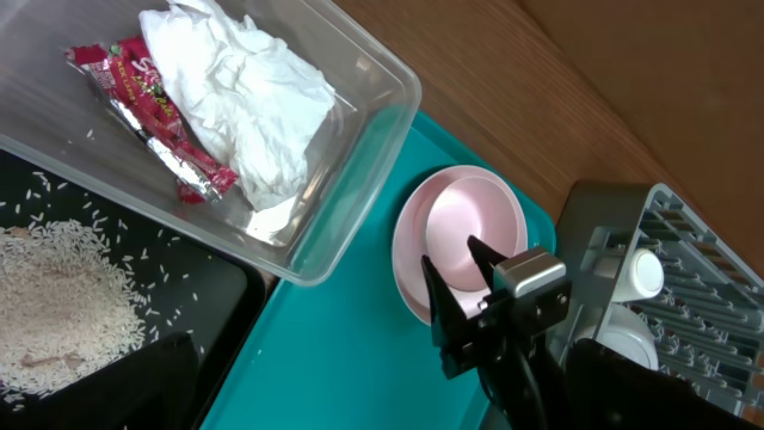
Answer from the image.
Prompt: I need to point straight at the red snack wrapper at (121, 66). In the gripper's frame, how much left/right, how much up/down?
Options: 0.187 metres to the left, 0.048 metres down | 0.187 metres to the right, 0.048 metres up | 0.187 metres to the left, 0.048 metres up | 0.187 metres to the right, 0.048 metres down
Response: 0.187 metres to the left, 0.048 metres up

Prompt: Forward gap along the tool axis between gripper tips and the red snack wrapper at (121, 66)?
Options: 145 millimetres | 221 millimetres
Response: 221 millimetres

